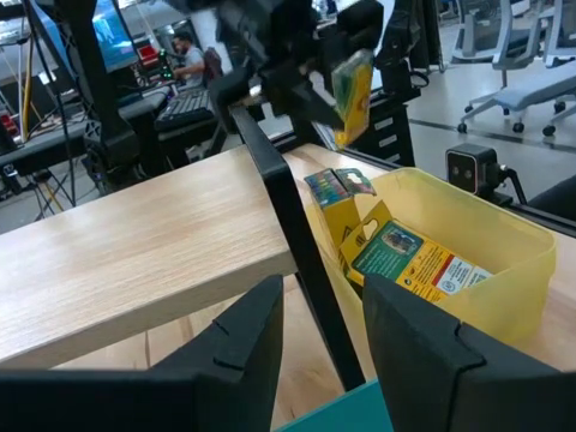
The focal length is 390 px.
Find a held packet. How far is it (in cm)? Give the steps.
Position in the image: (353, 83)
Opposite edges: (335, 99), (369, 99)
Size in pixels = 369 - 335 = 34 px
Physical size ≈ 2.7 cm
Distance from the camera = focal length × physical size / size in pixels = 390 × 2.7 / 34 = 31.0 cm
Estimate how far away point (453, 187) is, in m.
0.317
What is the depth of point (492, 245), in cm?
28.3
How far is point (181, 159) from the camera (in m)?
1.095
